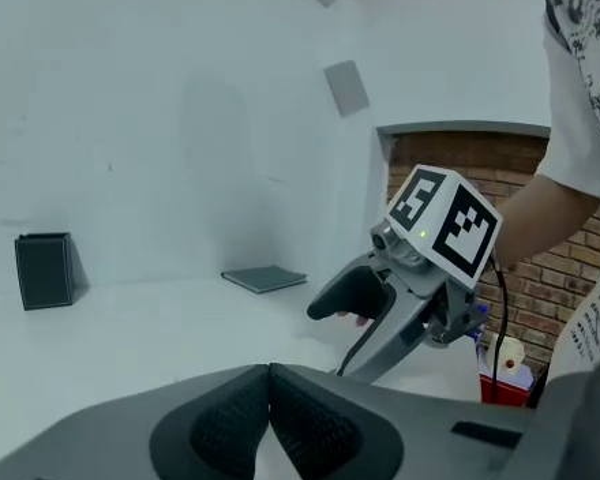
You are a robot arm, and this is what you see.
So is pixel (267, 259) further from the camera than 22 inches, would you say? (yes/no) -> yes
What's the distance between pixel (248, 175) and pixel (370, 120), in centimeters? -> 67.3 centimeters
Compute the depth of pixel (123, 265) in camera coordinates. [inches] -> 14.2 inches
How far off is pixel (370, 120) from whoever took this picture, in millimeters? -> 908 millimeters
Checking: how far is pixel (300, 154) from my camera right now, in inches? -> 31.4 inches
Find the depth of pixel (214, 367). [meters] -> 0.202 meters
